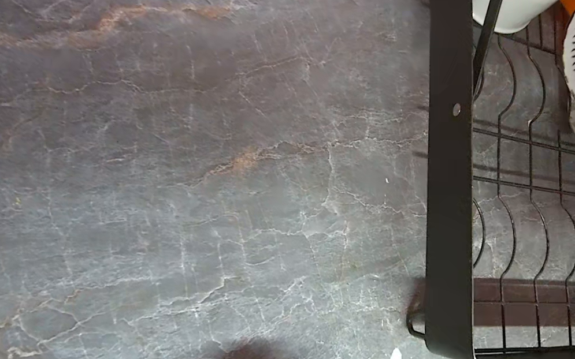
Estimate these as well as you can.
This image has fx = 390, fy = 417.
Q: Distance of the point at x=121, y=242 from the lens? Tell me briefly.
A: Estimated at 24.9 centimetres.
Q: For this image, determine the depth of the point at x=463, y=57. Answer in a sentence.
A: It's roughly 25.1 centimetres from the lens.
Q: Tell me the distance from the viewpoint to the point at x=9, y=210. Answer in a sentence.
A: It's about 24.1 centimetres away.
